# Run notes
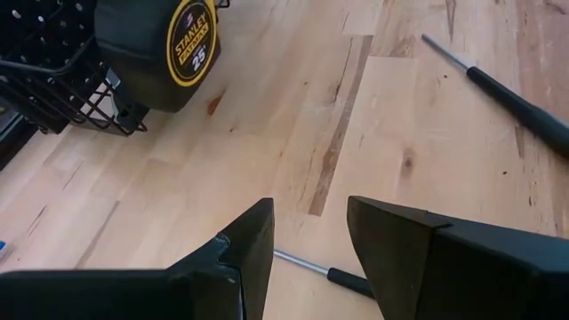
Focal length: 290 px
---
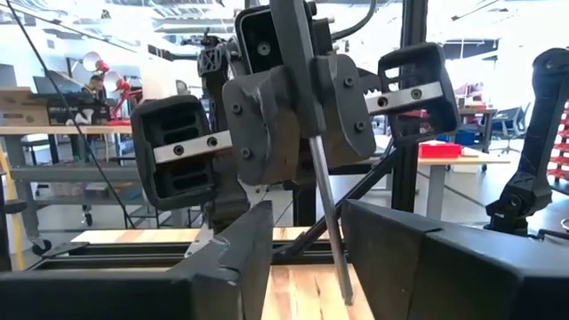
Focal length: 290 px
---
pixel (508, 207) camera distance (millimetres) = 592
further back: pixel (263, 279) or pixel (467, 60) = pixel (467, 60)
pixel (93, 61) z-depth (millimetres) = 1773
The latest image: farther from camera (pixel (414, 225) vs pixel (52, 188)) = pixel (52, 188)
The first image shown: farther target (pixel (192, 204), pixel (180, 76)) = pixel (192, 204)
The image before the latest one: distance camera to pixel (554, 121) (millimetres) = 187
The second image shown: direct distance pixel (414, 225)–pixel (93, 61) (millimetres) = 2198
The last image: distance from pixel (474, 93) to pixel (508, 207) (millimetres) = 4572
